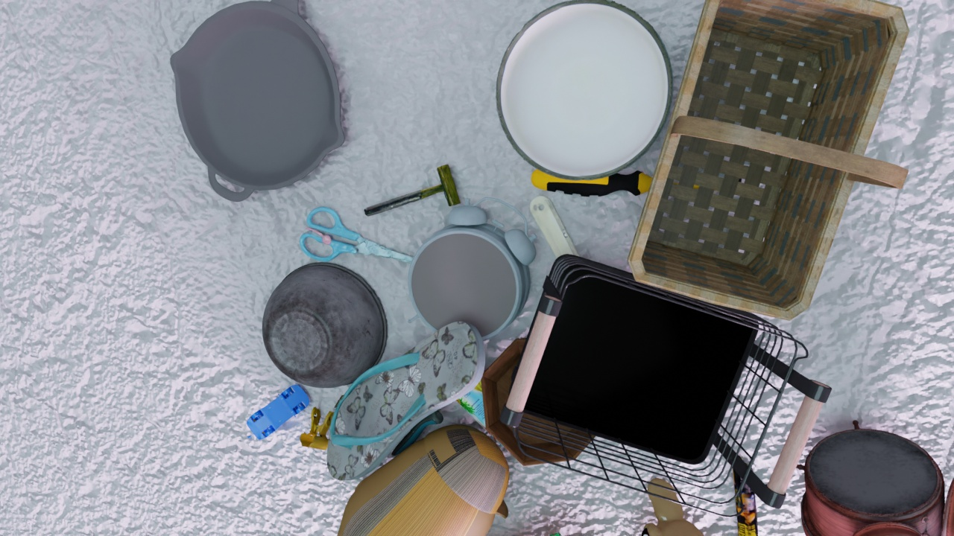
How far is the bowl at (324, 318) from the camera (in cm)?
74.6
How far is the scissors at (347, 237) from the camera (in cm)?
74.5
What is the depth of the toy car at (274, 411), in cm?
81.5
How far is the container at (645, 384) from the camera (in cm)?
59.9
